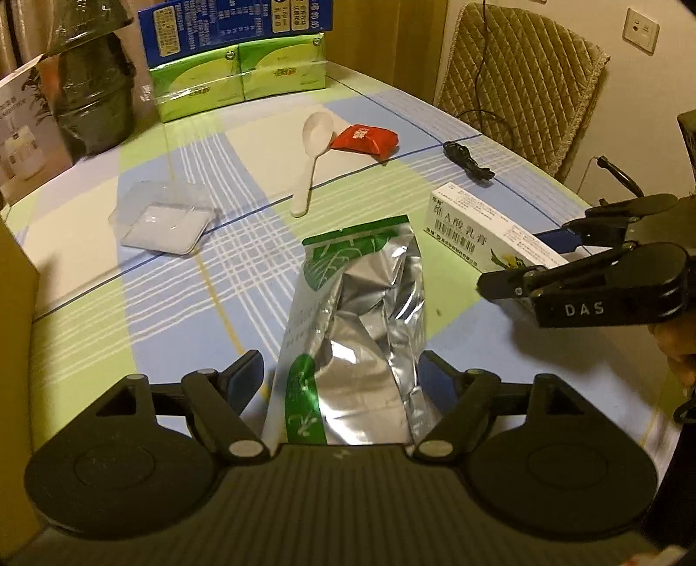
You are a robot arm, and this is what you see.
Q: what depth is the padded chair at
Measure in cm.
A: about 59 cm
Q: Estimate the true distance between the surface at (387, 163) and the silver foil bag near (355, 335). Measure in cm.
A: about 24 cm
